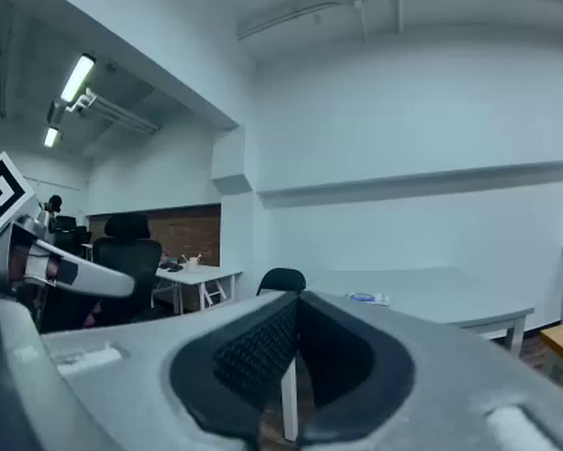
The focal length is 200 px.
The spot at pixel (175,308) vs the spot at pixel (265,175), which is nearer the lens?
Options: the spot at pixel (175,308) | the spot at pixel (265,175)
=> the spot at pixel (265,175)
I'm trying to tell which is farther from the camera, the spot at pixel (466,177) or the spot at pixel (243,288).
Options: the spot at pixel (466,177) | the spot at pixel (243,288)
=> the spot at pixel (243,288)
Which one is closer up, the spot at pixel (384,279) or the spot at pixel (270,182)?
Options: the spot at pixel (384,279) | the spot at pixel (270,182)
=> the spot at pixel (384,279)
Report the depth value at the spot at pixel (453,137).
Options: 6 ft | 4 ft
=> 4 ft
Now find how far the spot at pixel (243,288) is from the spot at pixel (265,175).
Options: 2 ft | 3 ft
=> 3 ft
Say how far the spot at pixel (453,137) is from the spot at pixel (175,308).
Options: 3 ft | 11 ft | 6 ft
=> 11 ft
